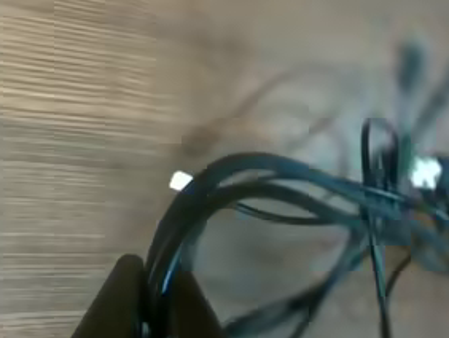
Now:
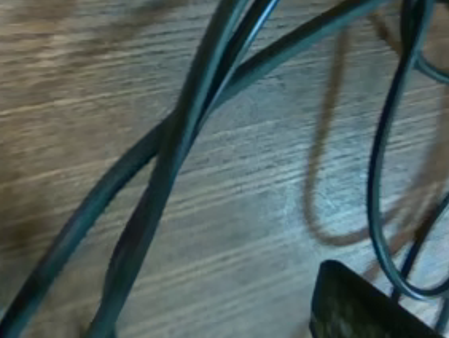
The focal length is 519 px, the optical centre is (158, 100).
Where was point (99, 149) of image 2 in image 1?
[313, 238]
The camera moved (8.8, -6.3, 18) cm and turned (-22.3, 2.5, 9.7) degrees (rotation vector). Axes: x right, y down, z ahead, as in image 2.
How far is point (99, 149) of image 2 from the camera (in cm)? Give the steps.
Match in image 1: (313, 238)
Lens distortion: small
Corrected for the turn = (313, 238) rotated by (22.3, -2.5, -9.7) degrees = (290, 8)
Disparity in x = 290 - 99 = 191 px
Pixels from centre = 290 - 158 = 132 px
Depth = (focal length * move right - pixels from centre * move ahead) / disparity = (519 * 8.8 - 132 * 18) / 191 = (4567.2 - 2376) / 191 = 2191.2 / 191 = 11.5 cm
